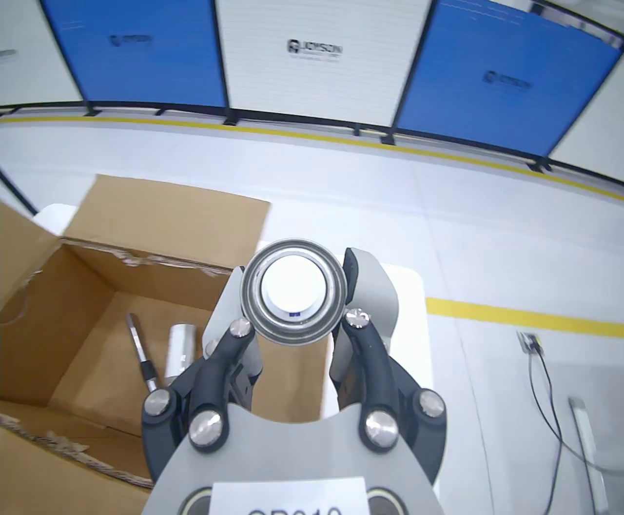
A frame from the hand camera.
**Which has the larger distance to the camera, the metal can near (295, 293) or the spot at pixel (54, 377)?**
The spot at pixel (54, 377).

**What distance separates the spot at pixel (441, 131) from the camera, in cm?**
196 cm.

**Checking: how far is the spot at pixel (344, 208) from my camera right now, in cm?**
154 cm.

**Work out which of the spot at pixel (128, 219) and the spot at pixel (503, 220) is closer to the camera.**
The spot at pixel (128, 219).

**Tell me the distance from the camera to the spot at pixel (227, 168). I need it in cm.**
173 cm.

